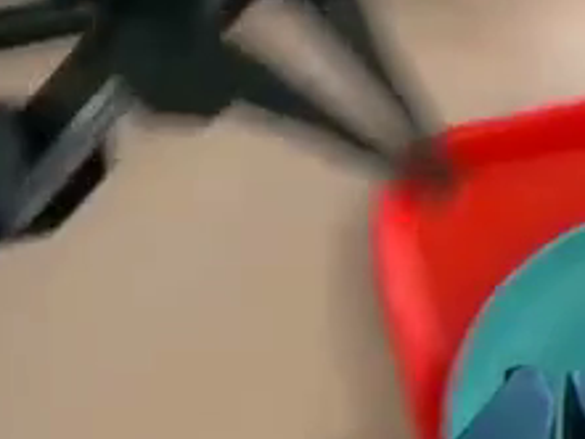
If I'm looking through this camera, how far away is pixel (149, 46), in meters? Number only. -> 0.207
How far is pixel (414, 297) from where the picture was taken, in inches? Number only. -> 18.7
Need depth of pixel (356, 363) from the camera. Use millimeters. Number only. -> 467
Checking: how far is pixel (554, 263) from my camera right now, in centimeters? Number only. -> 43.8
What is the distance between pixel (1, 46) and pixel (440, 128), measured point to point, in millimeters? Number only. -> 319
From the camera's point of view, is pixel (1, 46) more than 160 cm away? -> No.
